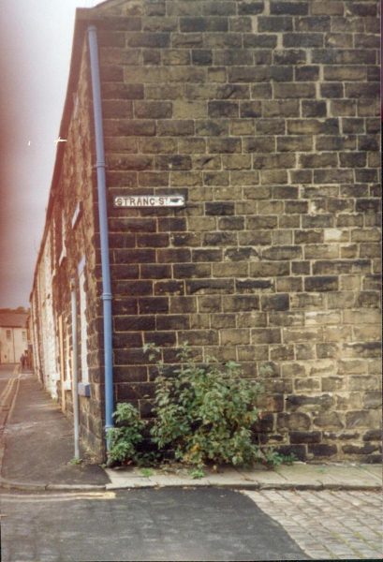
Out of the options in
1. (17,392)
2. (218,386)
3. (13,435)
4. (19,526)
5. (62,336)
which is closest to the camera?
(19,526)

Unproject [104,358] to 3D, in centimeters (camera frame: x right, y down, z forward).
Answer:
(-101, 90, 814)

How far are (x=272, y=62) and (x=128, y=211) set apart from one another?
99.4 inches

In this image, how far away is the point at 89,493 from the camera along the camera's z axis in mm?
6941

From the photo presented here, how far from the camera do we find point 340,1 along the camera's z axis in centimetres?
860

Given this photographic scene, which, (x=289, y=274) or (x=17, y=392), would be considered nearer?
(x=289, y=274)

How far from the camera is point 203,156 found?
27.6ft

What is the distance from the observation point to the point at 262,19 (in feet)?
27.9

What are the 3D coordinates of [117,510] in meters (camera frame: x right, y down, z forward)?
(-0.65, 2.03, 6.20)

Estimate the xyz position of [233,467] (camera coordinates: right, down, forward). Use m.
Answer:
(0.47, 2.10, 7.88)

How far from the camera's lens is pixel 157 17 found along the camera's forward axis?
839 cm

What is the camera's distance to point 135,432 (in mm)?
7980

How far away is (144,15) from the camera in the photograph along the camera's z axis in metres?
8.39

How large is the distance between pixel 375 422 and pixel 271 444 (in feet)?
4.18

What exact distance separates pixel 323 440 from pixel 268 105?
4079 millimetres

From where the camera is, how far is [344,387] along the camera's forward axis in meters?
8.38

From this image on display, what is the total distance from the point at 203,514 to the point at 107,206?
12.5 feet

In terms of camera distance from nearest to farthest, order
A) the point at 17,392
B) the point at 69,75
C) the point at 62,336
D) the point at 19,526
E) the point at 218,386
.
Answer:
1. the point at 19,526
2. the point at 218,386
3. the point at 69,75
4. the point at 62,336
5. the point at 17,392

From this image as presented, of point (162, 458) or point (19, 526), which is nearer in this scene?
point (19, 526)

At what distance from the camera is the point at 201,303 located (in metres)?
8.31

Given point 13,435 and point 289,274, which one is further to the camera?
point 13,435

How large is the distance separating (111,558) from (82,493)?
7.33ft

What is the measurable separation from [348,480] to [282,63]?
16.2 ft
